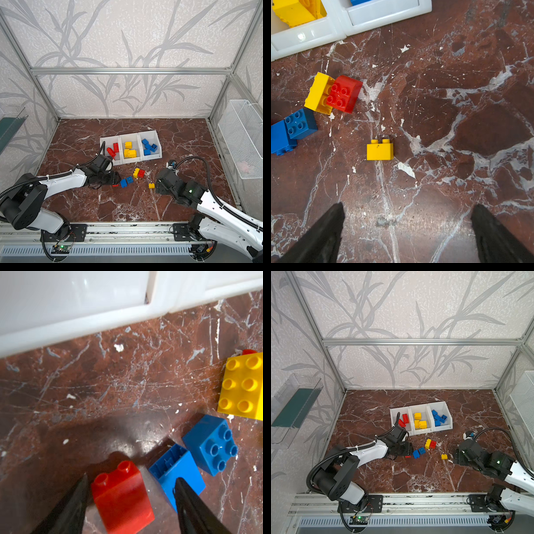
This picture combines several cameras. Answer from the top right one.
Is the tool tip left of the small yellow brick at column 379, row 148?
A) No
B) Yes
A)

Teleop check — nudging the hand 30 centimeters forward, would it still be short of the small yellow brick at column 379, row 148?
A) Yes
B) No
B)

